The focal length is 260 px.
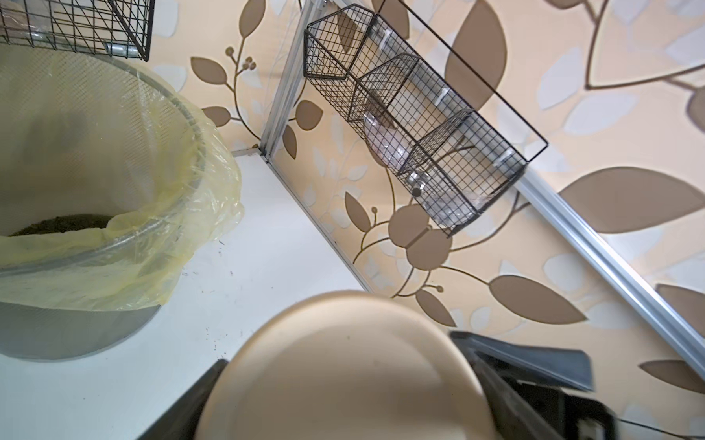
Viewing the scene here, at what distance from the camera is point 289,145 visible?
75.6cm

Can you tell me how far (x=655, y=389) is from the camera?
0.42 meters

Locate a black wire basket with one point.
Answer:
[62, 22]

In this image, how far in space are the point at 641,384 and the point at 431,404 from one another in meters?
0.61

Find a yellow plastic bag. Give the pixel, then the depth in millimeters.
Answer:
(205, 181), 264 millimeters

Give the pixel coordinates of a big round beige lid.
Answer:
[340,381]

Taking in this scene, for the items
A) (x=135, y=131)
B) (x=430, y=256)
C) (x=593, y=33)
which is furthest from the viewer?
(x=430, y=256)

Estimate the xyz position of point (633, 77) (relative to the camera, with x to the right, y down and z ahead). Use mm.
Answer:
(353, -168, 338)

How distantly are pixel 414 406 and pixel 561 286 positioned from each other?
51.3 centimetres

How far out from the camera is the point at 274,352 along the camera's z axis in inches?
2.96

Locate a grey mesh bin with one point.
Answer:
(54, 332)

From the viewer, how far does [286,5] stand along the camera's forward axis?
1.722ft

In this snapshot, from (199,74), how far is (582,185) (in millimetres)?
679

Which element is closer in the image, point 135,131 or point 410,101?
point 135,131

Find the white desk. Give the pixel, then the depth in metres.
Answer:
(250,234), 0.583 metres

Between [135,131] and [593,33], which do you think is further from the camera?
[593,33]

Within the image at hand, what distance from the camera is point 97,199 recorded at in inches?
15.50

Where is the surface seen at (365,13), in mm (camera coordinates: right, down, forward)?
(23, -353, 488)

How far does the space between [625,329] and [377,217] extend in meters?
0.47

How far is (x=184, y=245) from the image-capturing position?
0.26 m

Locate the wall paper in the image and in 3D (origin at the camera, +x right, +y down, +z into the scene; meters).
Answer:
(585,50), at (0.309, -0.210, 0.356)

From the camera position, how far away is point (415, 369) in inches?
3.06

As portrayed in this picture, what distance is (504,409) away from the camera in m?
0.07
